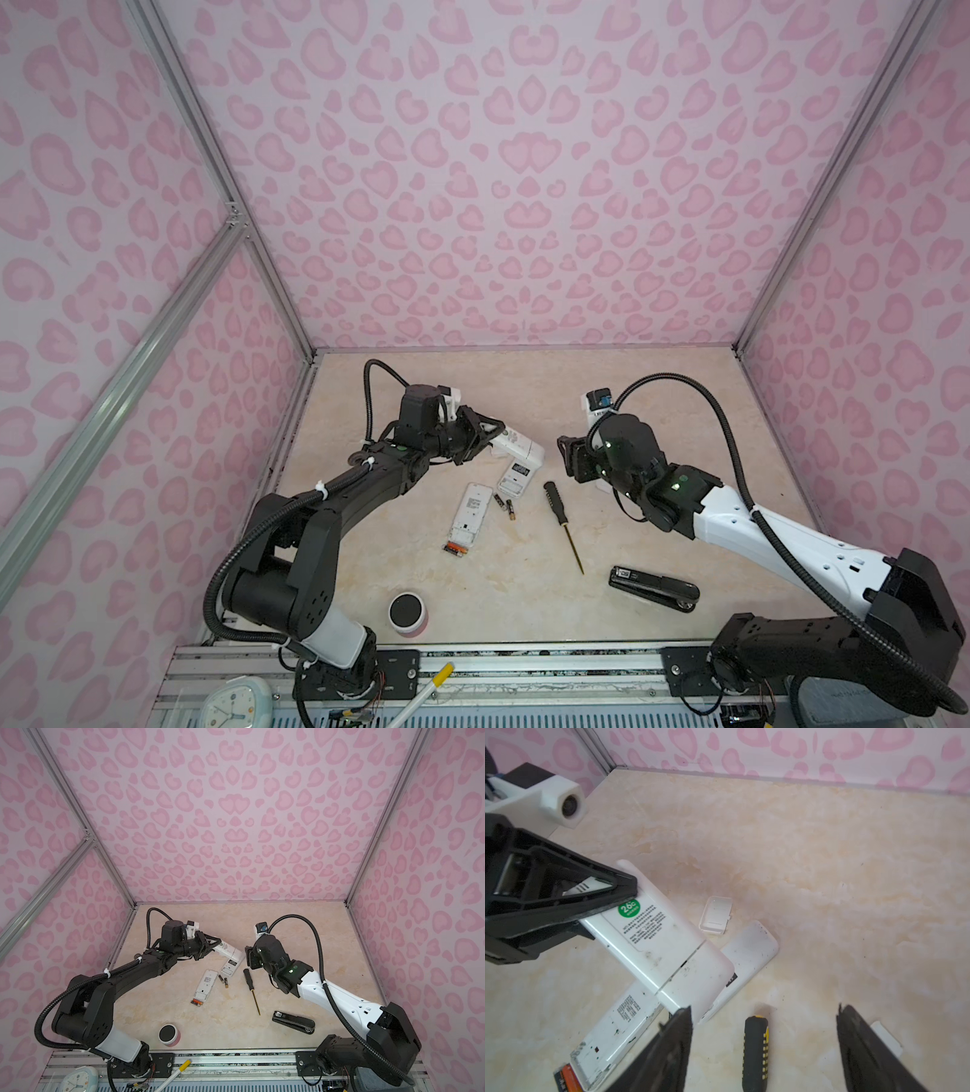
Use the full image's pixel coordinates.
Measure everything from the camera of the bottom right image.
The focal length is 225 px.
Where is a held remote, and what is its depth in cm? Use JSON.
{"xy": [665, 947], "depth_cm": 16.9}
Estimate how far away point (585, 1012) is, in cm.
30.5
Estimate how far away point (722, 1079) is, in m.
0.245
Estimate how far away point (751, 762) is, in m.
0.513
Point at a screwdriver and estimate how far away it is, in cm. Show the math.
Pixel: (756, 1048)
Edges: (743, 1053), (768, 1054)
Span in the image = √((768 − 743)² + (1054 − 1053)²) = 25 px
Real span ≈ 2.5 cm
Distance = focal length × real span / span in the image = 225 × 2.5 / 25 = 22.5 cm
